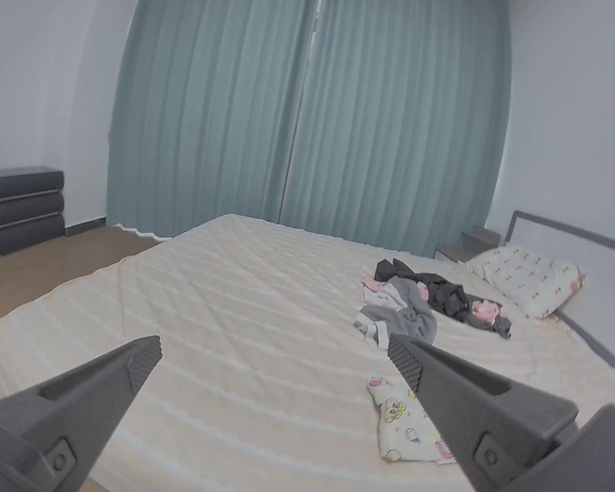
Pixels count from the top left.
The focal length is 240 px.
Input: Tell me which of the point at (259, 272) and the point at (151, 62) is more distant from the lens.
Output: The point at (151, 62)
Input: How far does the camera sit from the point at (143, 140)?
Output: 5.1 feet
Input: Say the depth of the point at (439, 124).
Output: 5.1 feet
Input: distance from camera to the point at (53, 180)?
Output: 3.7 feet
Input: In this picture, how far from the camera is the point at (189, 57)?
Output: 4.5 feet
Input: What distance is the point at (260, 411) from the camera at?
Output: 1.2 feet
